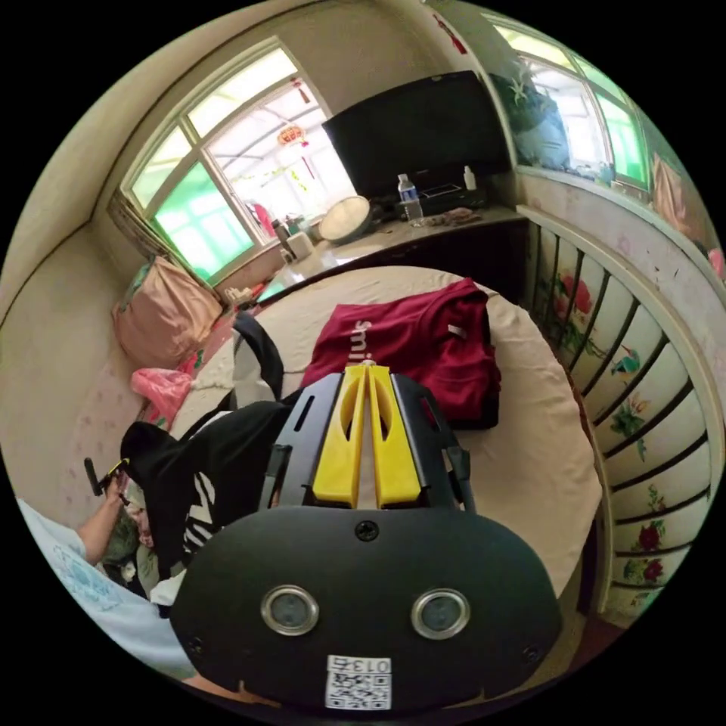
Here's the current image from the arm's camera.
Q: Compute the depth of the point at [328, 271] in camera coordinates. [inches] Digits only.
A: 32.4
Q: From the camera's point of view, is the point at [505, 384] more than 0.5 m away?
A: no
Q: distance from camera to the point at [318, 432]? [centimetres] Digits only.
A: 7.9
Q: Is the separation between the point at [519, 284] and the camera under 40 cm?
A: no
